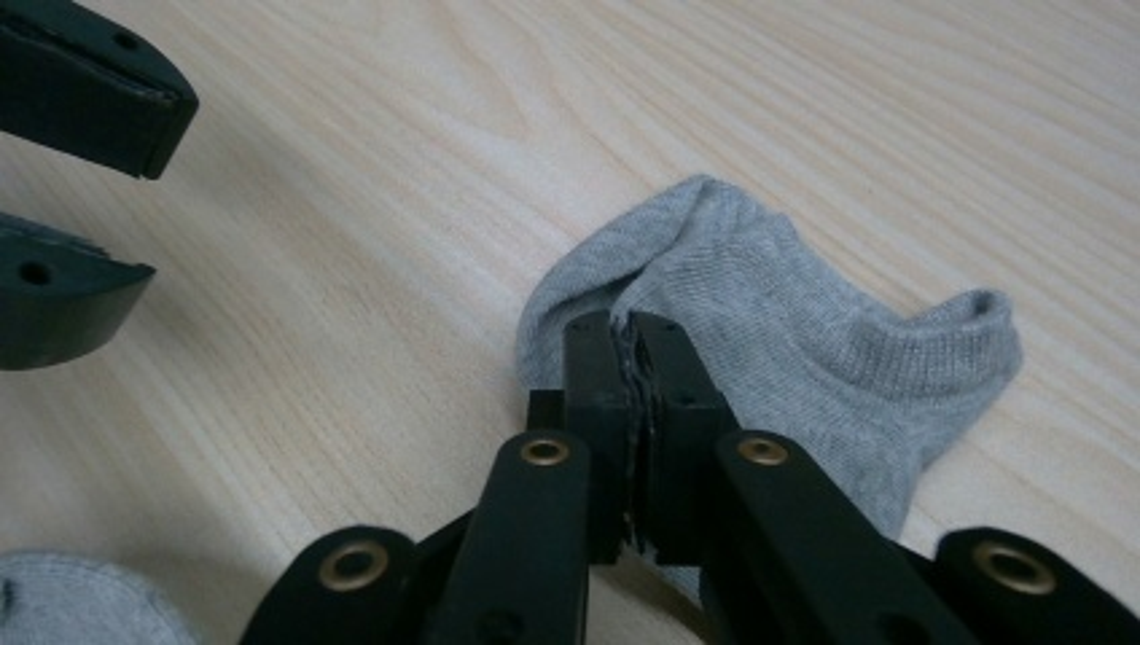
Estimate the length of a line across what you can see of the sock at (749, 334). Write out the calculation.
Actual size ≈ 8.5 cm
Edges: (563, 258), (968, 424)
Size in the image = √((968 − 563)² + (424 − 258)²) = 438 px
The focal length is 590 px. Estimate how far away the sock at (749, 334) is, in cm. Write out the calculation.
Distance = focal length × actual size / size in the image = 590 × 8.5 / 438 = 11.4 cm
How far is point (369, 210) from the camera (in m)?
0.138
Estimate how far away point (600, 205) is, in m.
0.143
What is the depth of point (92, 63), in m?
0.087
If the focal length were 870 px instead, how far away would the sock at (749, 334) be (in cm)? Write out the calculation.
Distance = focal length × actual size / size in the image = 870 × 8.5 / 438 = 16.9 cm
